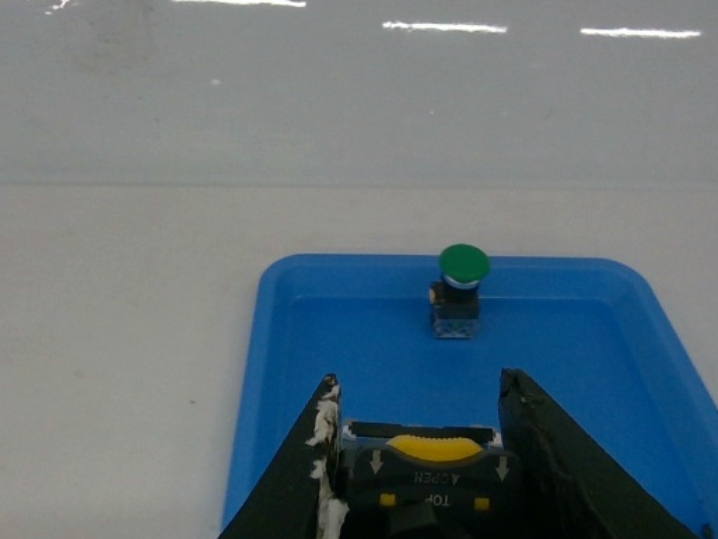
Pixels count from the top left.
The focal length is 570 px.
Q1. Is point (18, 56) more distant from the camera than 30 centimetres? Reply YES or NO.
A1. YES

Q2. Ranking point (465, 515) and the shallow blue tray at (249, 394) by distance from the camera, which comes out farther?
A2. The shallow blue tray at (249, 394) is further away.

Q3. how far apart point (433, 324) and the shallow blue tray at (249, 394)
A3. It comes to 15.2 centimetres.

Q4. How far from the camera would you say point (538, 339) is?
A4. It's about 46.1 centimetres away.

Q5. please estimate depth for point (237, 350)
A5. The depth is 44.7 centimetres.

